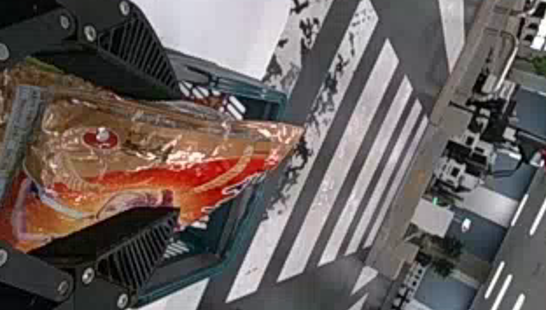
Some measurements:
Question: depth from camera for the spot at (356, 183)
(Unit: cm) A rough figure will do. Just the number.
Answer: 397

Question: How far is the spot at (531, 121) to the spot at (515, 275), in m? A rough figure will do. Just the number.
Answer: 7.07

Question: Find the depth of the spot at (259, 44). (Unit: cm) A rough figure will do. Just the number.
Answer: 56

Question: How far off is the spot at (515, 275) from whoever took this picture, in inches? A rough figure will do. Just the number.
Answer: 336

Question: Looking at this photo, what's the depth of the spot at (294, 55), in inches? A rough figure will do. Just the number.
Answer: 81

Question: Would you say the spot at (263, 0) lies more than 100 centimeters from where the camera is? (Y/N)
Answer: N

